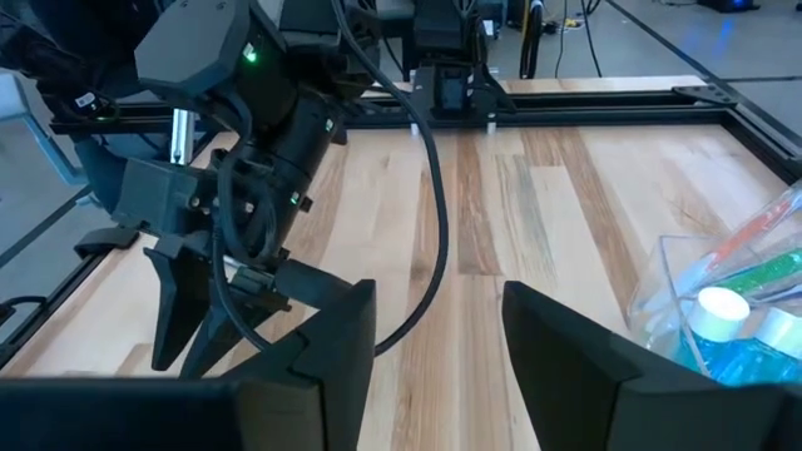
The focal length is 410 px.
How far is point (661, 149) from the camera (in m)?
0.51
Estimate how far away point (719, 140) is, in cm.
51.9
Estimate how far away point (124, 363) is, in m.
0.32
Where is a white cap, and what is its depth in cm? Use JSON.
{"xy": [719, 312], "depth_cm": 21.1}
